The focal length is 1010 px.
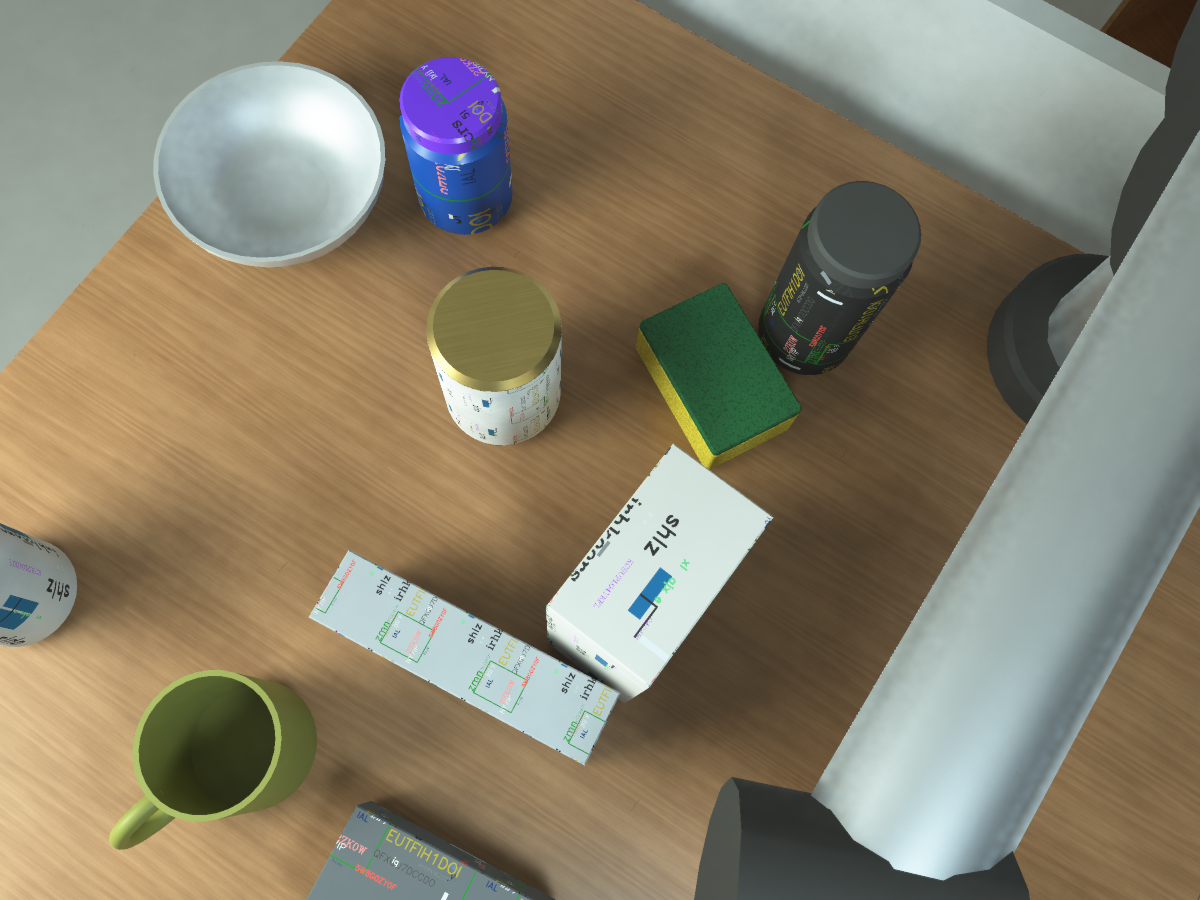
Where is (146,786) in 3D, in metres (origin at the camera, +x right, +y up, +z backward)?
(-0.226, -0.168, -0.505)

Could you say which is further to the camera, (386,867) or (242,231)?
(242,231)

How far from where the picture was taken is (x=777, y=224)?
0.702 m

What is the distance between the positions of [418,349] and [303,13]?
1204mm

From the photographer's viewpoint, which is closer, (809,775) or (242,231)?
(809,775)

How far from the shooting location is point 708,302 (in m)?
0.639

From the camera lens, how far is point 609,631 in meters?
0.453

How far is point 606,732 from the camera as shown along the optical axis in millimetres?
601

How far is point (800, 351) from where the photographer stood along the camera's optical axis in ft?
2.075

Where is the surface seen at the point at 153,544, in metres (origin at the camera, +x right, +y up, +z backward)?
(-0.273, -0.058, -0.621)

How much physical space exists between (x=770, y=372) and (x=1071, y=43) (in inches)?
10.68

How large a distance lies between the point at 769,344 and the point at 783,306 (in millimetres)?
51

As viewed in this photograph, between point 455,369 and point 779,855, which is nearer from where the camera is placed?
point 779,855

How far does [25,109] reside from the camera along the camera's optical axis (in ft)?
5.097

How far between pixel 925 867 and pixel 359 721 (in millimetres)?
349

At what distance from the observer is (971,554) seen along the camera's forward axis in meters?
0.407

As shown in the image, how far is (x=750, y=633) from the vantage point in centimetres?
62.1
